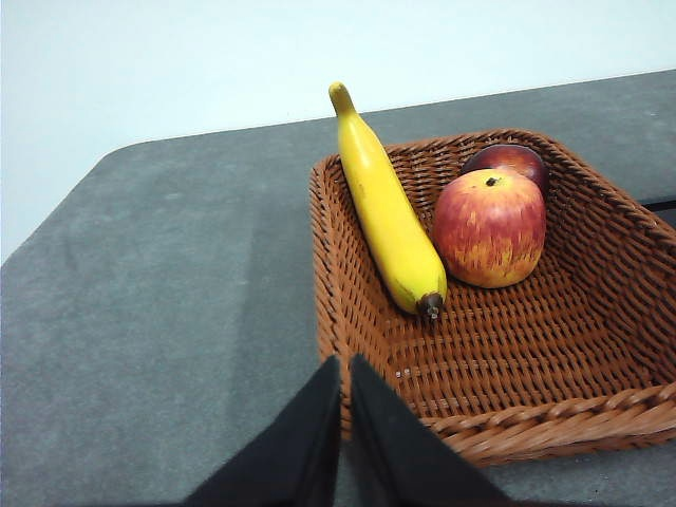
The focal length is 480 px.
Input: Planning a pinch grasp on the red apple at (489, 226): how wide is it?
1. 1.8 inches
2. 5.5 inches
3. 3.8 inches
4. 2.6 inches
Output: 4. 2.6 inches
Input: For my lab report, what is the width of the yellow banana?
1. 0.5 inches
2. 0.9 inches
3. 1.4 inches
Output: 3. 1.4 inches
